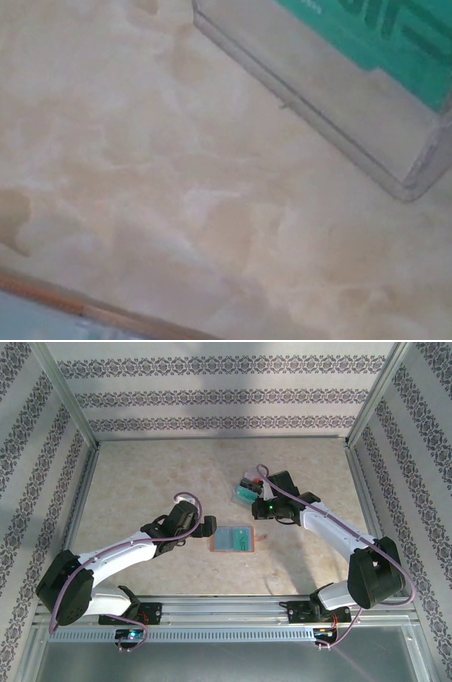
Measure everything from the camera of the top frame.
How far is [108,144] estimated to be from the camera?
238 millimetres

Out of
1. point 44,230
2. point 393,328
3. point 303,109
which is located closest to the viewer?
point 393,328

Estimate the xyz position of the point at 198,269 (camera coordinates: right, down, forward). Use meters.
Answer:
(-0.010, 0.036, 0.217)

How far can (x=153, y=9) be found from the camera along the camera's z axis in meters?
0.242

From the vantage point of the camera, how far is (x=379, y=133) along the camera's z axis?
0.202 metres

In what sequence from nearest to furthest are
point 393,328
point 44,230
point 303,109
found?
point 393,328 → point 303,109 → point 44,230

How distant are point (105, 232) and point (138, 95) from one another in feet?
0.180

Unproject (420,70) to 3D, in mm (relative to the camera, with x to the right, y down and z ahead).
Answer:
(55, -28, 180)

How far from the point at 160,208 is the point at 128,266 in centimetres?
2.6

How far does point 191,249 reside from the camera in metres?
0.219

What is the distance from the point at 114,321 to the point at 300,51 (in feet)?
0.392

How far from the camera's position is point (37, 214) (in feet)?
0.800

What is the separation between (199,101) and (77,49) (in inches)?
2.39

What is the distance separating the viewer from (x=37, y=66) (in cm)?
25.6

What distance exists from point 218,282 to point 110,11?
11.8 cm

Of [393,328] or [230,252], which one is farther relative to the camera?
[230,252]

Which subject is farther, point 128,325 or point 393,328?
point 128,325

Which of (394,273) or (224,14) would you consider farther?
(224,14)

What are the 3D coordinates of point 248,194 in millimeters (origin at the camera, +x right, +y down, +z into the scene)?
(8, 9, 215)

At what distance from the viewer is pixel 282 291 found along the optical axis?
0.205m

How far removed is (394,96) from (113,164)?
106 mm

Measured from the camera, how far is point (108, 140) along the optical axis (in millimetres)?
238

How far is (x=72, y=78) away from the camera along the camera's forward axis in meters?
0.249
